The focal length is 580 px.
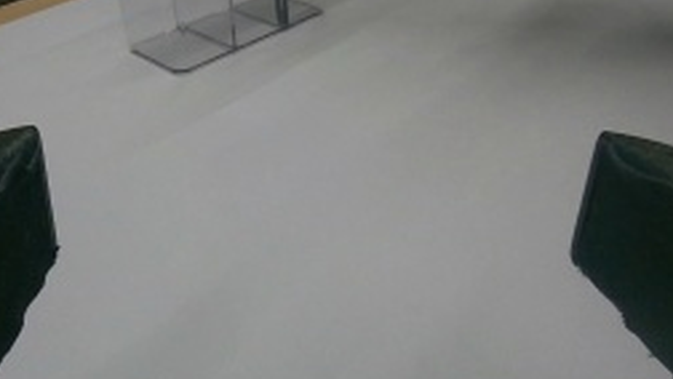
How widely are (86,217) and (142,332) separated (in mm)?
69

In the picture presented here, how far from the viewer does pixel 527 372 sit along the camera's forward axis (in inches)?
7.07

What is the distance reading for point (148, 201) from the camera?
0.24 metres

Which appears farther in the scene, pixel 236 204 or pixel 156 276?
pixel 236 204

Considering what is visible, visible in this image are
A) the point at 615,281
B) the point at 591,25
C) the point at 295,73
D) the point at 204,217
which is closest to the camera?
the point at 615,281

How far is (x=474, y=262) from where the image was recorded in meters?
0.21

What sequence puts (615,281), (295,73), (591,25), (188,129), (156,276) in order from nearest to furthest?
(615,281) < (156,276) < (188,129) < (295,73) < (591,25)

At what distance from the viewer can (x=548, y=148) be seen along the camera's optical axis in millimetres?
275

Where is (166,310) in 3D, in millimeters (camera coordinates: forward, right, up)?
(193, -58, -42)

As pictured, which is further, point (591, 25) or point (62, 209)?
point (591, 25)

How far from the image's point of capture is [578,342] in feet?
0.62

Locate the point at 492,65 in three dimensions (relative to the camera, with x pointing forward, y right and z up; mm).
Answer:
(342, 88, 71)

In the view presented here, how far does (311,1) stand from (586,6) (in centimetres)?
18.9

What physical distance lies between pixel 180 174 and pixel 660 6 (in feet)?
1.15

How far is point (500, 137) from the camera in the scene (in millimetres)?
281

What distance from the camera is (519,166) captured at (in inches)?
10.37

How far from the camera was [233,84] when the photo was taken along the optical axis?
32.2 cm

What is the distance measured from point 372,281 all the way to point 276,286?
34 millimetres

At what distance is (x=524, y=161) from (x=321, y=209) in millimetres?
95

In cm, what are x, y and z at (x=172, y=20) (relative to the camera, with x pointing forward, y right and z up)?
(31.5, -9.3, 9.5)

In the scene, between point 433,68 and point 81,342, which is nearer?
point 81,342

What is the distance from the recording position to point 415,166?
262mm

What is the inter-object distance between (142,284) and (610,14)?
0.35 m
